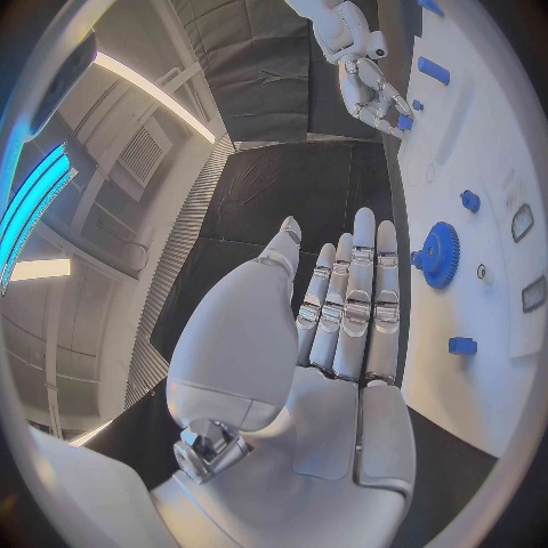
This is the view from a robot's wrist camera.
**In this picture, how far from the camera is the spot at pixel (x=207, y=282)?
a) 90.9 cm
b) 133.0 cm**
a

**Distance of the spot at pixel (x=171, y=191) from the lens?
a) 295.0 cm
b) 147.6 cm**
b

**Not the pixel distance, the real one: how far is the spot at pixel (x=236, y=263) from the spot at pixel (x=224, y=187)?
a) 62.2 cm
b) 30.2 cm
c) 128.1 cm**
a

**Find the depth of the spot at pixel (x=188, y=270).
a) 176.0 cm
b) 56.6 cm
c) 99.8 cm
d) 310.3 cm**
c

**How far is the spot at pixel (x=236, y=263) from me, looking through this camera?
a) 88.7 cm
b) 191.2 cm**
a

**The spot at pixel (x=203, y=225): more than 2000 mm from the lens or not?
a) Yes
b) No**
b

